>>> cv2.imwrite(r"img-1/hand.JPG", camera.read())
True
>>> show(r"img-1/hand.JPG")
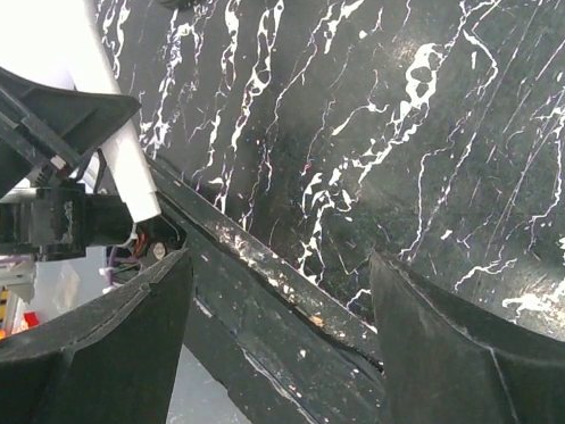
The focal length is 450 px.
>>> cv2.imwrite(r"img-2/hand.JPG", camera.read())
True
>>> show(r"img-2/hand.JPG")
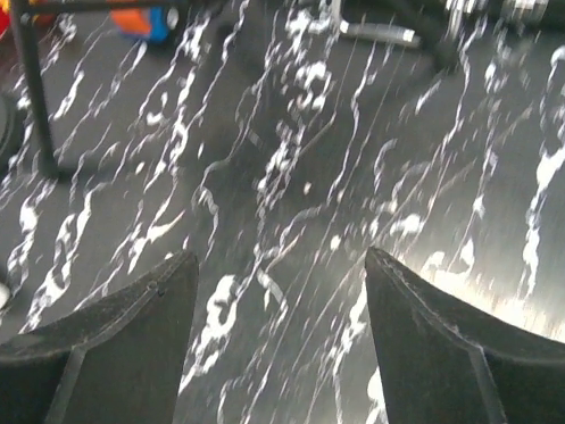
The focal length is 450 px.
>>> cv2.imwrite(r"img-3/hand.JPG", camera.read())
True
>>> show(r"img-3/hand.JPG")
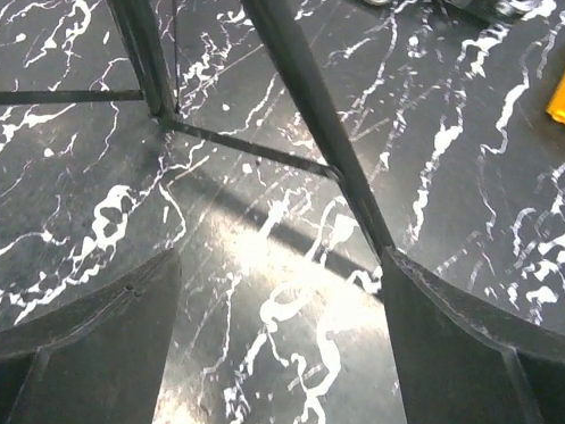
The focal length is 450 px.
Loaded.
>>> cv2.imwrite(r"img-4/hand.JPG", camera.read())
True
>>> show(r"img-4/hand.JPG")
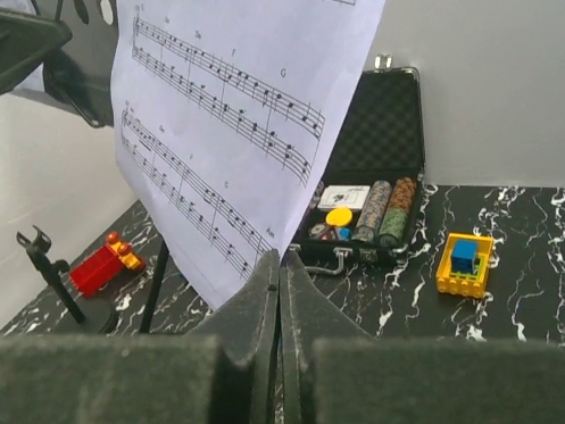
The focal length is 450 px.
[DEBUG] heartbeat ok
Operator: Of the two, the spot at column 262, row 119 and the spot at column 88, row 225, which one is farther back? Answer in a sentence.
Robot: It would be the spot at column 88, row 225.
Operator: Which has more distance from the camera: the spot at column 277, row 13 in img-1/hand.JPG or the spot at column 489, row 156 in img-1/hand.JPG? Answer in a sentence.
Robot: The spot at column 277, row 13 in img-1/hand.JPG is the more distant one.
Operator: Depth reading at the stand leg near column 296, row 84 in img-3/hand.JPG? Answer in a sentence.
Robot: It's roughly 5.9 inches from the lens.
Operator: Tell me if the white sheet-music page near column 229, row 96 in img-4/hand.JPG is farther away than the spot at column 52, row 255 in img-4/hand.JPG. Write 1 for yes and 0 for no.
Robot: 0
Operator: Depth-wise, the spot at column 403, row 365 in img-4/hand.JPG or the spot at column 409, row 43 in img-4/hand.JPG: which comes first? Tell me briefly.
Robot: the spot at column 403, row 365 in img-4/hand.JPG
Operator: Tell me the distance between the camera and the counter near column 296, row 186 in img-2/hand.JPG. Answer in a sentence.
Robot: That's 13.7 inches.
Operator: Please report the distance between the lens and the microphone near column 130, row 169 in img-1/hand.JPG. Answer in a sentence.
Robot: Its depth is about 15.1 inches.
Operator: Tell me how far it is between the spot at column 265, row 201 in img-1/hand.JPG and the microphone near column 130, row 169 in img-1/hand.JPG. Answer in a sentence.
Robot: That's roughly 4.8 inches.
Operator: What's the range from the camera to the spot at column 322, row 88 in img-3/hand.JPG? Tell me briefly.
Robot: Maybe 6.1 inches.
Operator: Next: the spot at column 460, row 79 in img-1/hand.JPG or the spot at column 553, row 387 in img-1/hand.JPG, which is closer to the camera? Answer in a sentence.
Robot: The closer one is the spot at column 553, row 387 in img-1/hand.JPG.
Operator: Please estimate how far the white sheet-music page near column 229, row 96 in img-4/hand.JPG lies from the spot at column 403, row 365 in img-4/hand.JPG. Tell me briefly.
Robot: Best guess: 5.0 inches.
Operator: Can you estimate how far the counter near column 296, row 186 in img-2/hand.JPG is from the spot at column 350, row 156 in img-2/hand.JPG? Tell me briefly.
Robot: Close to 1.9 inches.
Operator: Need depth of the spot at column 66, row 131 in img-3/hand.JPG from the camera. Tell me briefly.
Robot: 12.1 inches or so.
